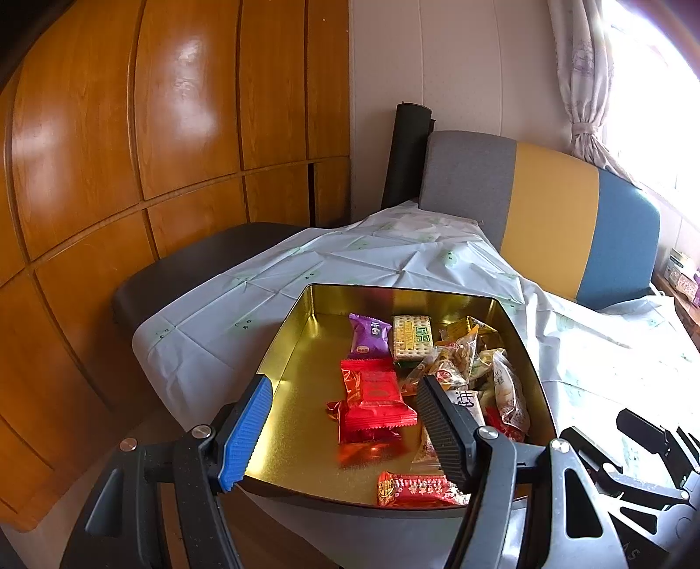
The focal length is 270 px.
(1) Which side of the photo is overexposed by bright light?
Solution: The upper right is overexposed, where daylight comes through the window.
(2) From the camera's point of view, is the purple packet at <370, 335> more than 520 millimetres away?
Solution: no
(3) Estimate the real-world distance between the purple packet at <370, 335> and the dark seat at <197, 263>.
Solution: 493 millimetres
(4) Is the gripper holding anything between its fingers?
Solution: No, the gripper's fingers are open with nothing gripped between them.
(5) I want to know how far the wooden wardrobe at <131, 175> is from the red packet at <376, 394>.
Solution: 777 millimetres
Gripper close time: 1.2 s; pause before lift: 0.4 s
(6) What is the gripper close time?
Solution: The gripper close time is 1.2 s.
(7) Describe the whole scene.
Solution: A gold-coloured tray of assorted wrapped snacks sits in front of a surface covered with a pale sheet. Behind it are glossy wood panels, a backrest in grey, yellow and blue, and a curtained window. Black gripper parts show along the bottom of the photo.
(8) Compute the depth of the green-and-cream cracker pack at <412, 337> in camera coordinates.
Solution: 319 millimetres
